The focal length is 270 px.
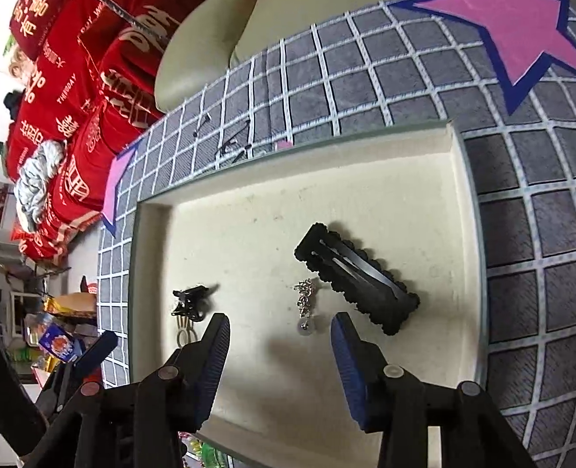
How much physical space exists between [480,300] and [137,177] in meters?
0.410

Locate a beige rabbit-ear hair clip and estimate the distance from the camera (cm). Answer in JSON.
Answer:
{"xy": [183, 334], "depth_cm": 22.7}

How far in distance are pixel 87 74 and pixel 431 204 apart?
1639mm

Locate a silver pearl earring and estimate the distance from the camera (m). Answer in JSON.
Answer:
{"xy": [305, 309], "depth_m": 0.171}

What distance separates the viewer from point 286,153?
0.170 meters

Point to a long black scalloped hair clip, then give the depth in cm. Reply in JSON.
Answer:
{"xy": [356, 280], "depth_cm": 15.4}

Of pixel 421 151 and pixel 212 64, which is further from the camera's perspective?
pixel 212 64

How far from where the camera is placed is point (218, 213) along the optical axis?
0.763ft

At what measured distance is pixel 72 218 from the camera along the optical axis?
130.9cm

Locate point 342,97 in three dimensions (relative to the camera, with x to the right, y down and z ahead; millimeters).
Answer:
(43, -108, 193)

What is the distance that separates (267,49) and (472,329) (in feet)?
1.032

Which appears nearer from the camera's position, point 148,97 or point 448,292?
point 448,292

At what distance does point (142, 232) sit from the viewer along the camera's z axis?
10.25 inches

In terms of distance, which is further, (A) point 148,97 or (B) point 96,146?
(B) point 96,146

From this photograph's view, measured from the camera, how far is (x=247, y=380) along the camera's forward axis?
185 mm

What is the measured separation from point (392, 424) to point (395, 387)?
0.60 inches

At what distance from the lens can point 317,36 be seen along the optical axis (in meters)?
0.220

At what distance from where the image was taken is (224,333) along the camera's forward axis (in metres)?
0.113

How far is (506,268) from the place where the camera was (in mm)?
116

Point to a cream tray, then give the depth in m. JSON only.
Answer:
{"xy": [468, 215], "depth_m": 0.118}

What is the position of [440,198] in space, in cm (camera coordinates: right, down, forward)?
(9.1, -2.2, 14.3)
